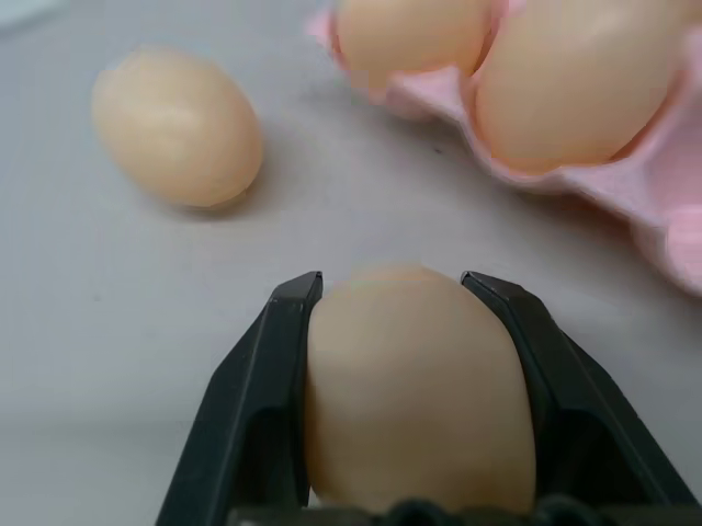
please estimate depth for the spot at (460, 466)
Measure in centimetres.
about 6.0 cm

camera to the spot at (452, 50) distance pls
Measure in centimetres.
about 10.2 cm

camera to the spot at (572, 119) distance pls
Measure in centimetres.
about 8.5 cm

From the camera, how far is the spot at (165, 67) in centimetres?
about 10.8 cm

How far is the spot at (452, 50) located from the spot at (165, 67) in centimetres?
about 7.1 cm

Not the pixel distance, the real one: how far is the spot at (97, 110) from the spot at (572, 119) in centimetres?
about 11.4 cm

